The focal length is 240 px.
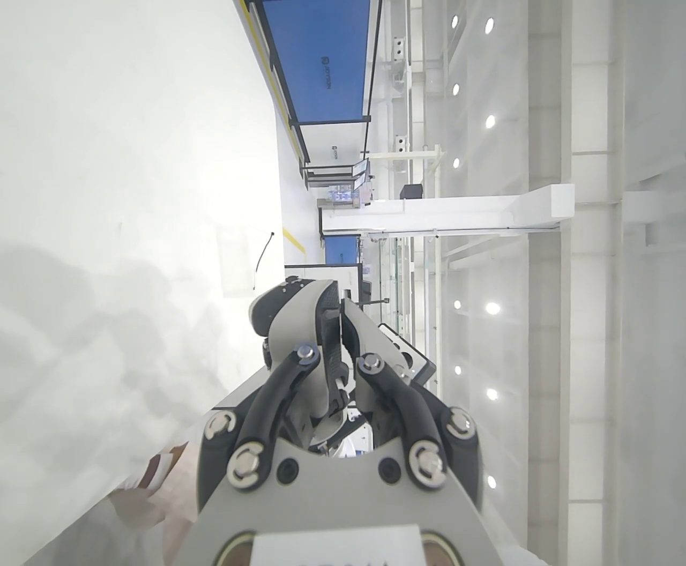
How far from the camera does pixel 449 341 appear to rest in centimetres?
417.0

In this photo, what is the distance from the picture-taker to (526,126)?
2988 mm

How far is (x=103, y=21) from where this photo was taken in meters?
0.159

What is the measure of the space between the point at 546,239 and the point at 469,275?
3.544ft

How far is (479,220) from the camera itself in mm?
2933

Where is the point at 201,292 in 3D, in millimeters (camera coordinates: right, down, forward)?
(-151, 2, 265)

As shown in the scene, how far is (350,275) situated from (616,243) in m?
3.314

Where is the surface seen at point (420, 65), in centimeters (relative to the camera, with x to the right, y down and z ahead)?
(146.0, -394.1, 418.7)

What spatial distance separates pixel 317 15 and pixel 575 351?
3737 mm

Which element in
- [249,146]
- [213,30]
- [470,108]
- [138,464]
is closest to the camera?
[138,464]

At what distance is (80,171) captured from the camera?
0.476 ft

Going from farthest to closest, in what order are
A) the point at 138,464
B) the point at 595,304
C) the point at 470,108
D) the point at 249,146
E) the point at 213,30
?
the point at 470,108, the point at 595,304, the point at 249,146, the point at 213,30, the point at 138,464

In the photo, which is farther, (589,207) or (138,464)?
(589,207)

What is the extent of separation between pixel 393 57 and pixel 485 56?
55.23 inches

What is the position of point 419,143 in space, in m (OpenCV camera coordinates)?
(1.455, -2.609, 4.233)

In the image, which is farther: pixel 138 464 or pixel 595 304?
pixel 595 304

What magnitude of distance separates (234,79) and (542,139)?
4.079 metres

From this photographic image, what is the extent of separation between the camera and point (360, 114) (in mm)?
2142

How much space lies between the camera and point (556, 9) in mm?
2796

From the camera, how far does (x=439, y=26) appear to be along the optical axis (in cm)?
410.3

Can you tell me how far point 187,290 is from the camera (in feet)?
0.794

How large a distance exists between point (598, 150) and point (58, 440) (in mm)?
4173

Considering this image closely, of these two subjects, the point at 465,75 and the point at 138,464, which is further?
the point at 465,75
